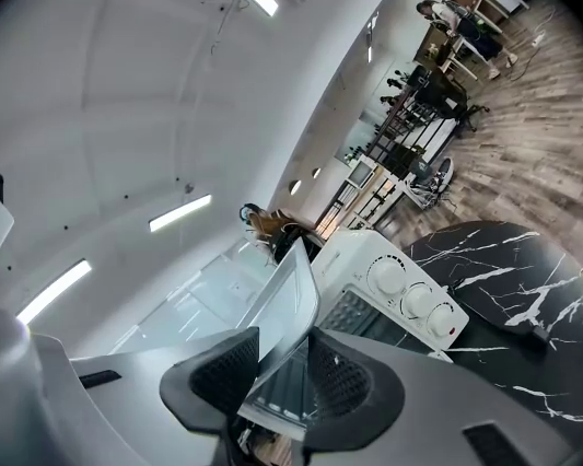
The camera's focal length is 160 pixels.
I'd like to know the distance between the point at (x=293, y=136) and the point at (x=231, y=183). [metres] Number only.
1.871
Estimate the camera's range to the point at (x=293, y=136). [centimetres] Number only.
287.1
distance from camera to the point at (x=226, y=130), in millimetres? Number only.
2965
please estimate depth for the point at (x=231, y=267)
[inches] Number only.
132.2
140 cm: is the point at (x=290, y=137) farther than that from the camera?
yes
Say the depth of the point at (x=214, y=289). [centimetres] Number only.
281.8
